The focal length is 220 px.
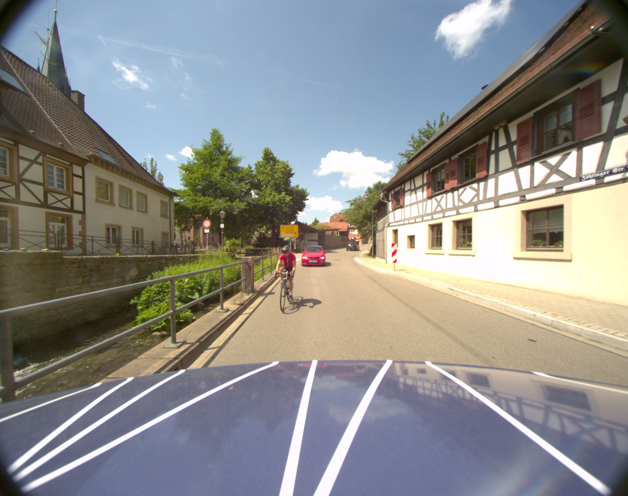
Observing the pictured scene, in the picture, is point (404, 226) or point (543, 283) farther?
point (404, 226)

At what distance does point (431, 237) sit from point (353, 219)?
12315 millimetres

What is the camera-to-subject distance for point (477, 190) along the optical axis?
800 centimetres

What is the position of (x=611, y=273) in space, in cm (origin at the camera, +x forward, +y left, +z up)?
(454, -610, -47)

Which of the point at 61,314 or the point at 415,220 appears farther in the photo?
the point at 415,220

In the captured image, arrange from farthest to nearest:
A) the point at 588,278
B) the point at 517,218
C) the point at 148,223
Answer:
the point at 148,223
the point at 517,218
the point at 588,278

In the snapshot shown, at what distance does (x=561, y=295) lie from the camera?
5.41 m

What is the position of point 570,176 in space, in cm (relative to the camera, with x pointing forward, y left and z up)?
(531, -615, 177)

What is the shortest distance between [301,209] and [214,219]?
12649 millimetres

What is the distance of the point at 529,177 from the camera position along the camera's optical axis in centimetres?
624

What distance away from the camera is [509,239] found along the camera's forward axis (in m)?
6.68

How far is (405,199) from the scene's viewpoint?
43.1 ft

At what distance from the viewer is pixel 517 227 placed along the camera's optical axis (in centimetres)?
644

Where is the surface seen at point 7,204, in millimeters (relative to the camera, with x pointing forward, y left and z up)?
(9414, 13134, 1952)

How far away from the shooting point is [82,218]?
500 inches

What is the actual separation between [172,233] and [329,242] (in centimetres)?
2707

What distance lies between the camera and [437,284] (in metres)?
8.18

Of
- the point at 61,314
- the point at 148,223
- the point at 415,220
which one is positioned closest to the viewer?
the point at 61,314

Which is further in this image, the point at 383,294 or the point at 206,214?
the point at 206,214

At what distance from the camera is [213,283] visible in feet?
29.9

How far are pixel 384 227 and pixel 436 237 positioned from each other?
6.61 metres

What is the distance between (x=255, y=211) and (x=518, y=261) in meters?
25.9

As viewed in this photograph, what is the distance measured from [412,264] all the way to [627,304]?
7.78 metres
